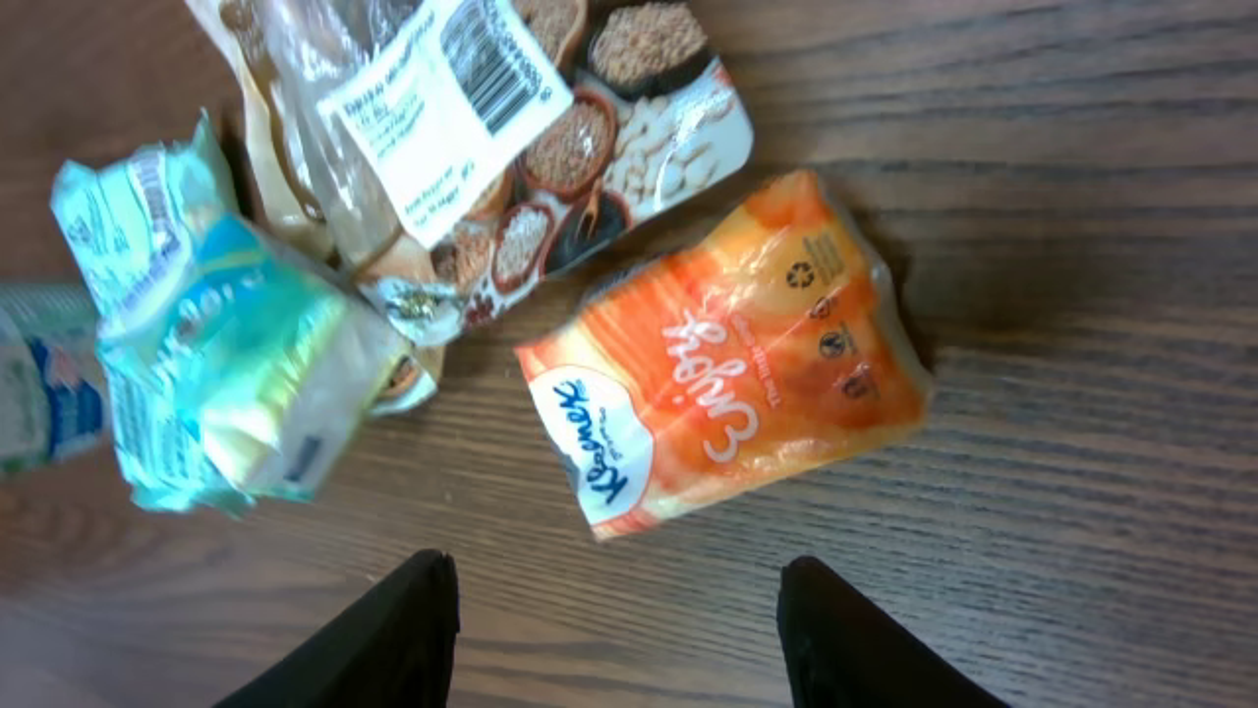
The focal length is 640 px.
Quick one: is the orange packet at (732, 374) under 2 cm wide? Reply YES or NO.
Answer:
NO
depth of the barcode at (500, 89)
Answer:
About 11.6 cm.
I need the length of the orange packet at (732, 374).
Answer:
Around 7.3 cm long.
Along the viewing direction, how far away is the orange packet at (732, 374)?
Answer:
About 11.8 cm.
Compute the norm of the vector from the orange packet at (732, 374) to the barcode at (500, 89).
Answer:
I'd say 6.7 cm.
